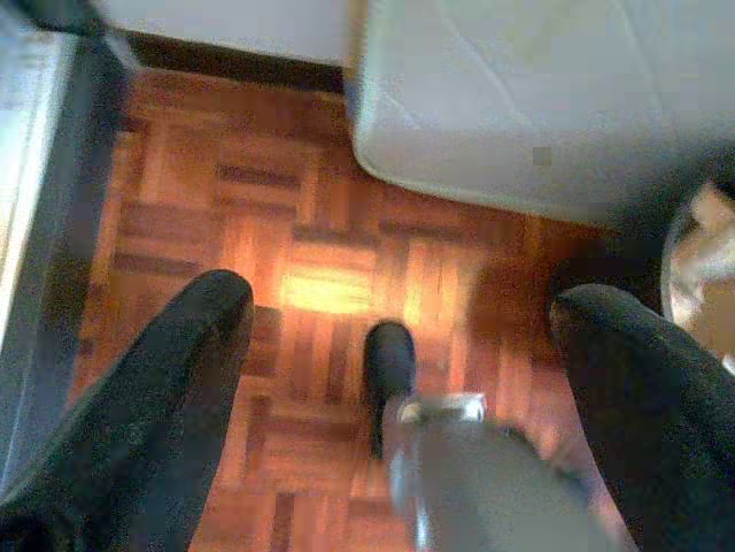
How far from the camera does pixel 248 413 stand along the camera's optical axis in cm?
64.3

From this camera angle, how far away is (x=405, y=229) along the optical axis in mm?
677

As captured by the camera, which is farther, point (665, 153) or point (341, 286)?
point (341, 286)

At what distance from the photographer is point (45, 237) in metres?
0.558

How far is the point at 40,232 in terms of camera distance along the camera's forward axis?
555mm

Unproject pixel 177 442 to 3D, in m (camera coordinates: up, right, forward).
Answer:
(-0.023, -0.026, 0.064)

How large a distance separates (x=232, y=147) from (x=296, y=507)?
0.507m

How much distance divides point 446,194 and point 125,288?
465mm

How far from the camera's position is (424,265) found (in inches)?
26.57

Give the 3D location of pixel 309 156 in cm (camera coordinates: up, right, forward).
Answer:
(17.0, -8.7, 67.6)

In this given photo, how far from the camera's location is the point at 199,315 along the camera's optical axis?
0.078 m

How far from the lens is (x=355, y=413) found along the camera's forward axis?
2.138 ft

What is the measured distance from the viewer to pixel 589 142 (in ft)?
1.440

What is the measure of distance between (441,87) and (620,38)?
13.0 cm

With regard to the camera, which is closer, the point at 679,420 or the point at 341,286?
the point at 679,420

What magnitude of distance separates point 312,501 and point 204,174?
18.82 inches

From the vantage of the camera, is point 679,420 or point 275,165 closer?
point 679,420
